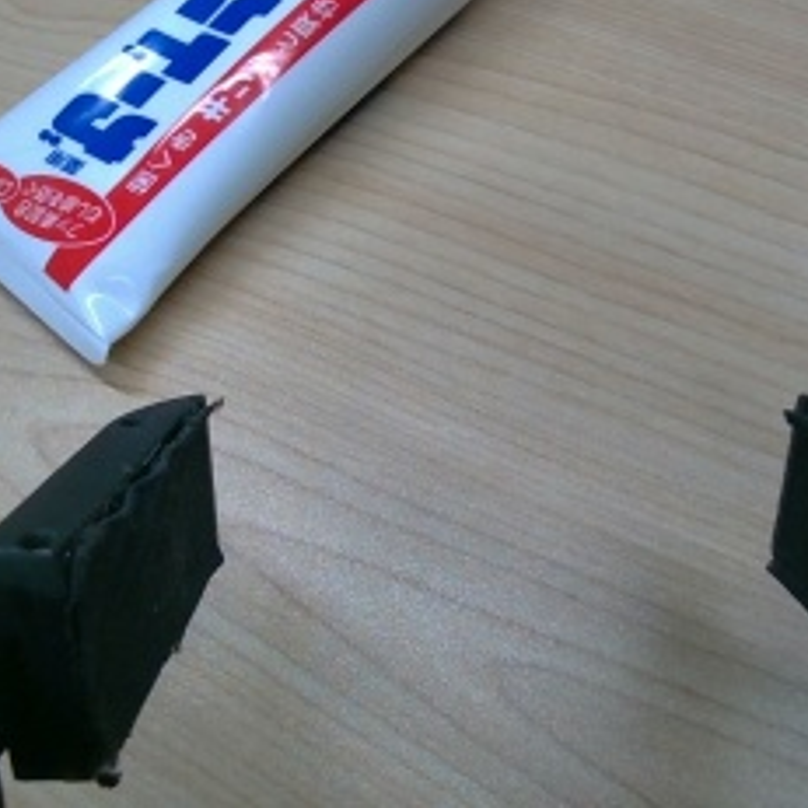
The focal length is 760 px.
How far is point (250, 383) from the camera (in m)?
0.140
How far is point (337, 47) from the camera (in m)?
0.150
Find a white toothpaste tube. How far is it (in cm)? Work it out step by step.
Position in the image: (197, 103)
Endpoints: (133, 16), (280, 166)
Apparent size = √((280 − 133)² + (166 − 16)²) = 210 px
Physical size ≈ 4.2 cm
Distance = focal length × physical size ÷ apparent size = 760 × 4.2 ÷ 210 = 15.2 cm
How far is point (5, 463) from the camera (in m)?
0.133
